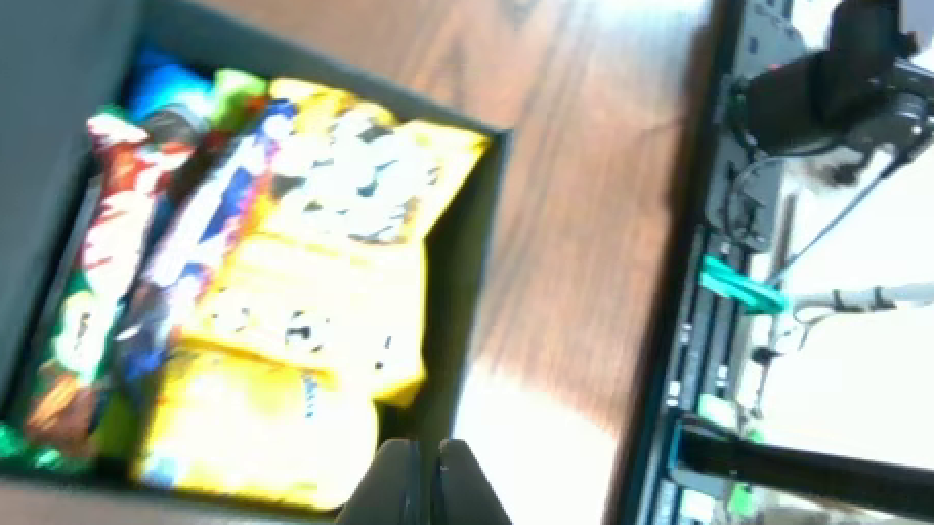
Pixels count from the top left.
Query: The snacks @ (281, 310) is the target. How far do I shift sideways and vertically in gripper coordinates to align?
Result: left by 6.1 cm; down by 8.7 cm
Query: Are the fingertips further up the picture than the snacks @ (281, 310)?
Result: no
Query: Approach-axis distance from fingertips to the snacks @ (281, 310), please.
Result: 17.9 cm
